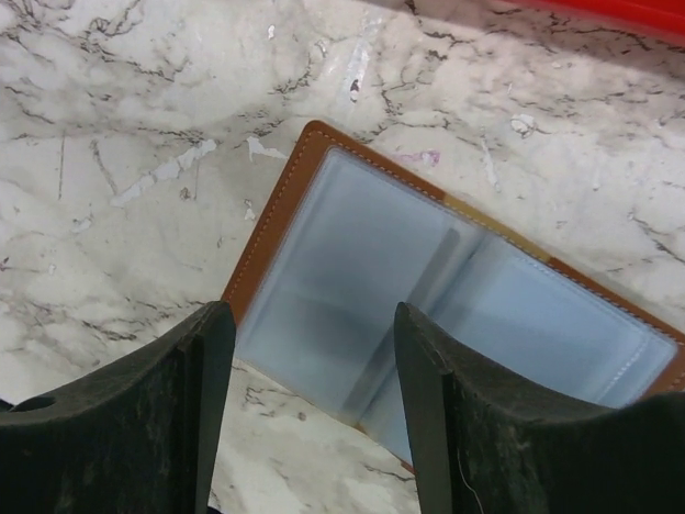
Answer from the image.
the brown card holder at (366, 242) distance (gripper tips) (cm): 4.4
